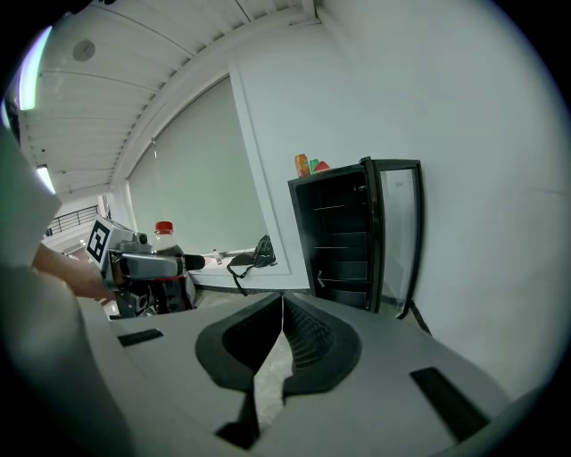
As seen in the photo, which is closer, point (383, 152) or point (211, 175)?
point (383, 152)

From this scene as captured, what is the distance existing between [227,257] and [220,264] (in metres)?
0.118

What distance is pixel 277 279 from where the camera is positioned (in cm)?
133.7

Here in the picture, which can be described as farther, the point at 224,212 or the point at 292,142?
the point at 224,212

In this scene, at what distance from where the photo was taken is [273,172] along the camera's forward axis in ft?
3.470

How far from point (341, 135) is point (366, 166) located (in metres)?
0.576

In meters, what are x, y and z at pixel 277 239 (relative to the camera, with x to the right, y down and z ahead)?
(-0.072, 0.104, 1.210)

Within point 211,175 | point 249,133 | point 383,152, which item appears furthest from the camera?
point 211,175

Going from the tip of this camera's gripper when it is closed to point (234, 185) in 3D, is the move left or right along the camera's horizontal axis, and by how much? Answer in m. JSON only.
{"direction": "left", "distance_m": 0.506}

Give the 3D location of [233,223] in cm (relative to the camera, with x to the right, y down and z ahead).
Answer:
(-56.6, -5.0, 142.4)

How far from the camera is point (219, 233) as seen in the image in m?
1.524

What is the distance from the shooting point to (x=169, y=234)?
17.9 cm

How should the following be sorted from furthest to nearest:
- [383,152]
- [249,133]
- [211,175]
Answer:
[211,175] → [249,133] → [383,152]

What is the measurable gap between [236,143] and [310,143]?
2.364ft

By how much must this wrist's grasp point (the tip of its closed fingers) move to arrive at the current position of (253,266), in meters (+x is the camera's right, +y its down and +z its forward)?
(-0.320, 0.350, 1.263)

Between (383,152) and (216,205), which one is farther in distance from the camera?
(216,205)

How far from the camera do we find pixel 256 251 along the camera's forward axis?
133.7 centimetres

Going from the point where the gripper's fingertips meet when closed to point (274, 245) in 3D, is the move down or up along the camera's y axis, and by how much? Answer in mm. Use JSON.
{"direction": "down", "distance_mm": 111}

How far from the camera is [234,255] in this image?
1.543 m

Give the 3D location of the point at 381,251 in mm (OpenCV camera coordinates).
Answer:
(405, 97, 493)

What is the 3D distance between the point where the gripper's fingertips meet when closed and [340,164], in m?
1.019

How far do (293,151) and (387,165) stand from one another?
0.712 m

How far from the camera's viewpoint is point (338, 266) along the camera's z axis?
973 millimetres

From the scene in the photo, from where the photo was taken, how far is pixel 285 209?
1112mm

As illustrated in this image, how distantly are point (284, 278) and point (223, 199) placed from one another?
1053 millimetres

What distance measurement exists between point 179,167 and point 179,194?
362 millimetres

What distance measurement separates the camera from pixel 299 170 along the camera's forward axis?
0.668 m
